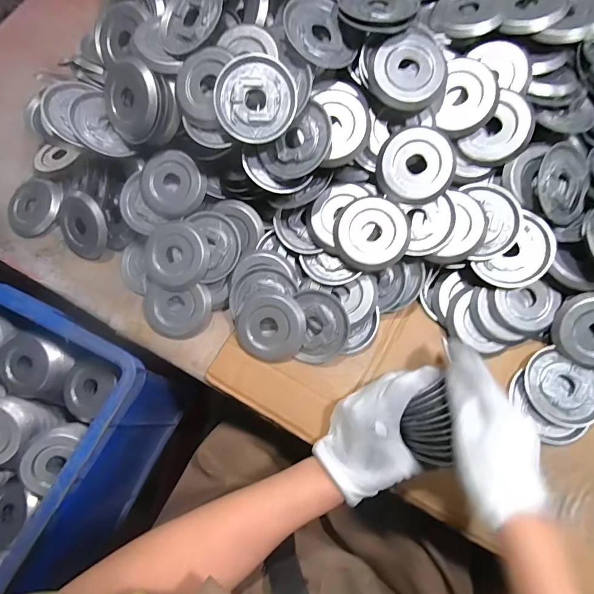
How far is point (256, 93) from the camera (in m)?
0.39
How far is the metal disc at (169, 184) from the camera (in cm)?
46.1
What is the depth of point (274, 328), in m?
0.43
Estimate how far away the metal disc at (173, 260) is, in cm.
45.7
